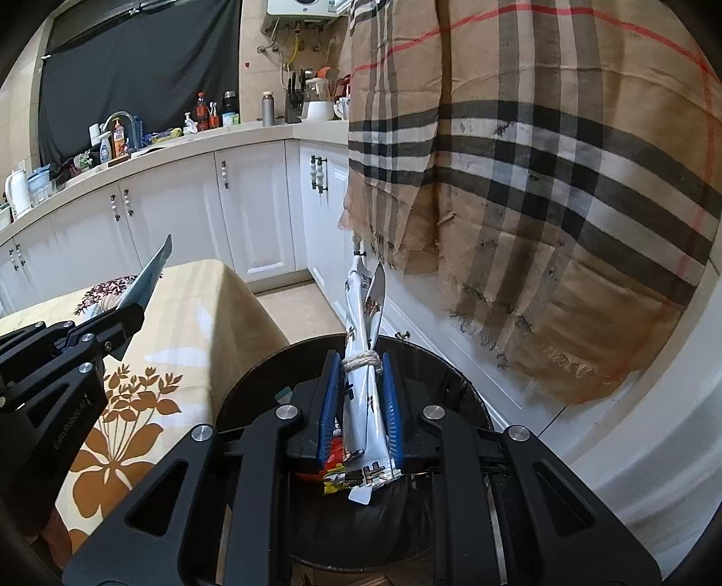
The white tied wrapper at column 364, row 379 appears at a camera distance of 10.9 centimetres.
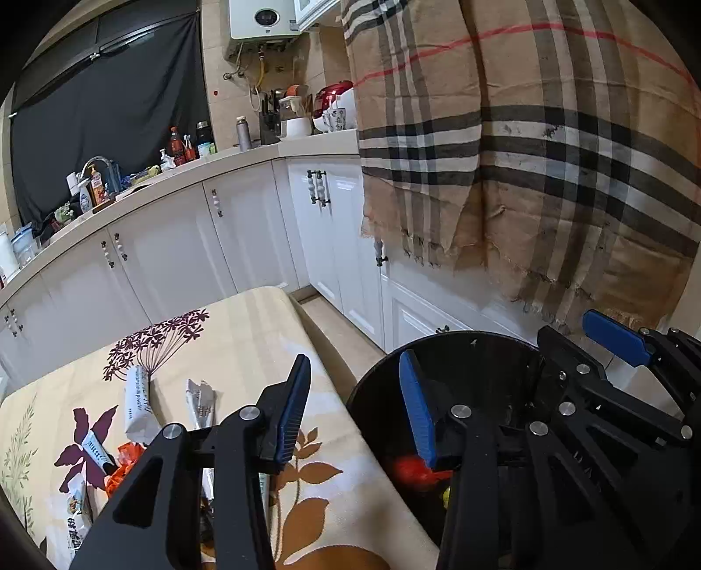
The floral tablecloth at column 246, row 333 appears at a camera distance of 25.6 centimetres.
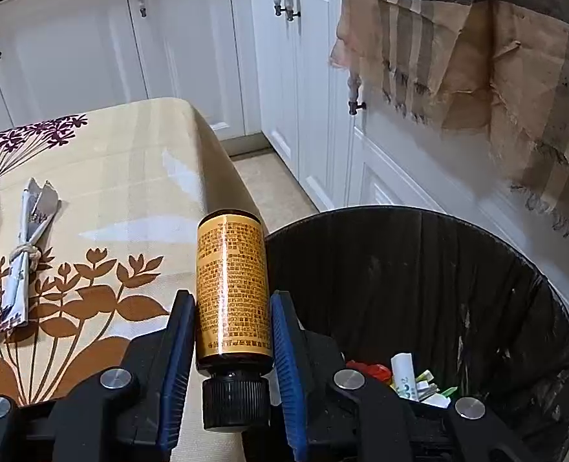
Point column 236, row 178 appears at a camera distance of 41.9 centimetres.
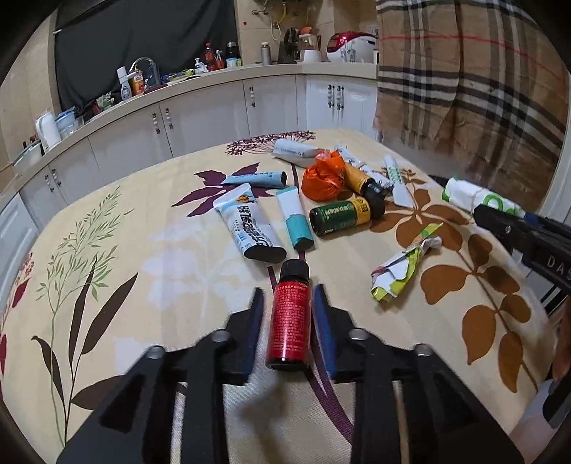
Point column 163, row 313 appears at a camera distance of 13.9 centimetres.
